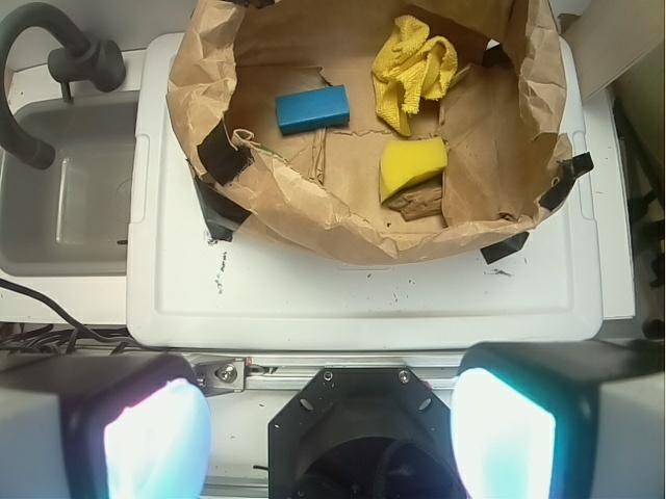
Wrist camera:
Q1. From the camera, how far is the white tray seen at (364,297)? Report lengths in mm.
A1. 284 mm.

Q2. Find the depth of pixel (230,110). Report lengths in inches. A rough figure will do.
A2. 12 in.

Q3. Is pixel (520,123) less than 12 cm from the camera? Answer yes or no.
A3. No.

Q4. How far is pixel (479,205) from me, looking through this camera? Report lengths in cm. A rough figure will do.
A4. 28 cm.

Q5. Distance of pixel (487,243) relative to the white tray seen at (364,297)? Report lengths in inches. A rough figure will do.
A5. 5 in.

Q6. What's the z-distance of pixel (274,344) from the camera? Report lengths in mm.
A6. 281 mm.

